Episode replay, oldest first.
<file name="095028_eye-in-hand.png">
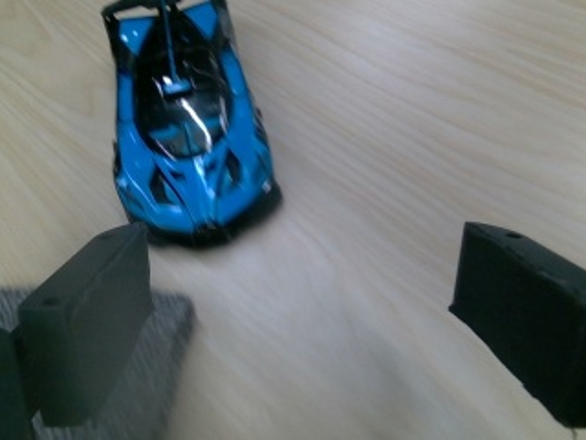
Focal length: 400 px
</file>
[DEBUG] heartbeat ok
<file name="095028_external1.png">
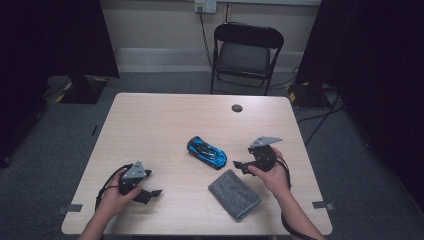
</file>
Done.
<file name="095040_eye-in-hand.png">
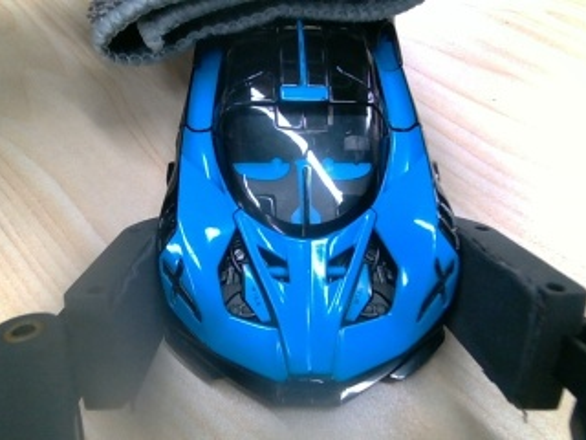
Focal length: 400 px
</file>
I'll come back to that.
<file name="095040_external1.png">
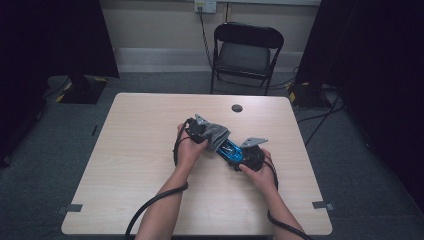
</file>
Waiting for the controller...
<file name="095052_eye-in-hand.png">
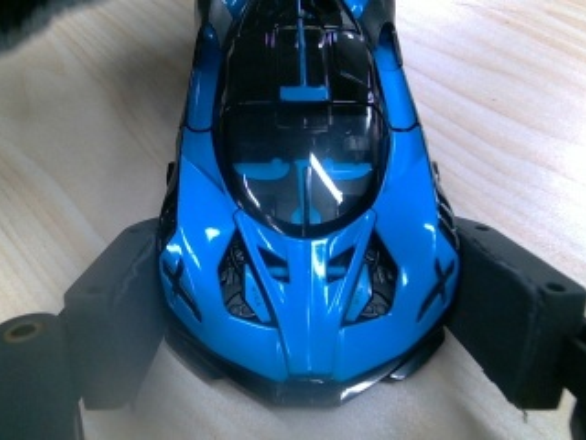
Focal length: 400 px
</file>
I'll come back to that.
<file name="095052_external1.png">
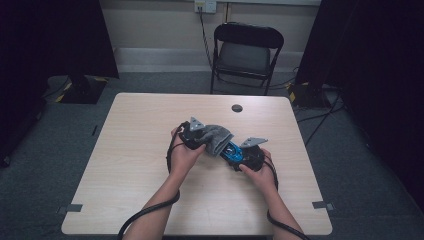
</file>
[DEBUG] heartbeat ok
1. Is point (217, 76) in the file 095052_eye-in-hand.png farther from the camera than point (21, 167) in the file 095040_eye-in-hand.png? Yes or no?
No.
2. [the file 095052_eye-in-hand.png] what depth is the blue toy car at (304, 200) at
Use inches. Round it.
3 inches.
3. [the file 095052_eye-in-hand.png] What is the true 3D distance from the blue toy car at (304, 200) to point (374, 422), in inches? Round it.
2 inches.
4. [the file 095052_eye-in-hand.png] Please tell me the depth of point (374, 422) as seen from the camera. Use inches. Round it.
4 inches.
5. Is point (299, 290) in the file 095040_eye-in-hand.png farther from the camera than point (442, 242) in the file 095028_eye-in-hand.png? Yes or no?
No.
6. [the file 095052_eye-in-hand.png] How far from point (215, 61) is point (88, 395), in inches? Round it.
3 inches.
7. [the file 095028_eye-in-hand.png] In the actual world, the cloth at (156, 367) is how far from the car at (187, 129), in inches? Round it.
4 inches.
